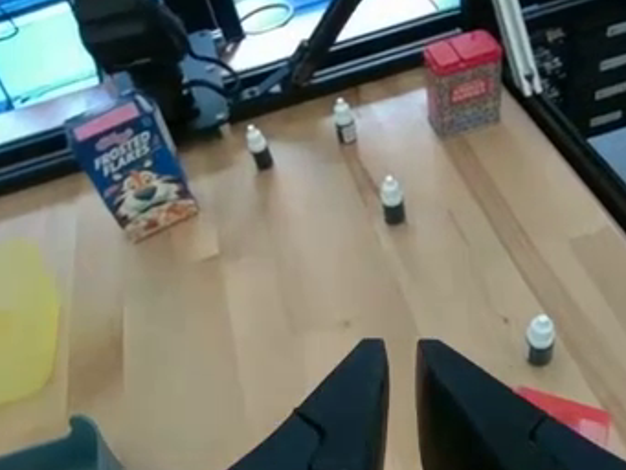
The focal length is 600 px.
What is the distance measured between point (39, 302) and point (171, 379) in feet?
0.499

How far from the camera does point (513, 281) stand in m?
0.464

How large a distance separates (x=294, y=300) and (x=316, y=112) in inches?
10.08

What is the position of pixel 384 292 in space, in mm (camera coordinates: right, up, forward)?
(59, -48, 483)

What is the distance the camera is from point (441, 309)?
1.511 ft

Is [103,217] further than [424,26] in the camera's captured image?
No

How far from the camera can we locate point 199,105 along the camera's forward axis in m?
0.673

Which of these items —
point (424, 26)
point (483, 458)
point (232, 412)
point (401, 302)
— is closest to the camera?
point (483, 458)

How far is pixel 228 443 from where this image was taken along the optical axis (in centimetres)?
42.3

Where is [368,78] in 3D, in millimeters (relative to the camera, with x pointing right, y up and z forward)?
(63, 178, 683)

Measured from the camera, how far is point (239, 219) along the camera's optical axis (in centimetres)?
57.7

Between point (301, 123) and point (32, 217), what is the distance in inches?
12.01

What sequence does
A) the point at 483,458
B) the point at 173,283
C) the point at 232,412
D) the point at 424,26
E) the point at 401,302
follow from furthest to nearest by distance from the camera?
the point at 424,26, the point at 173,283, the point at 401,302, the point at 232,412, the point at 483,458

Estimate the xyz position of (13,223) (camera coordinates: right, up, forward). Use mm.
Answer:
(-317, 12, 645)

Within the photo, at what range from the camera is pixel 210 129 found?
661mm

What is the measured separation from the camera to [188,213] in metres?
0.589

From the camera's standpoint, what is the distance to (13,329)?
543 mm

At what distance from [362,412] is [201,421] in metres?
0.393

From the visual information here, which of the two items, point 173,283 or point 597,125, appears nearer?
point 173,283

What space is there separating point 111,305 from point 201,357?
0.113m

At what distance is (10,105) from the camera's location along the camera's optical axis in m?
2.321

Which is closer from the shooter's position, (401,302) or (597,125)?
(401,302)

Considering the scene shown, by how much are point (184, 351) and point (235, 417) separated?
0.262 ft
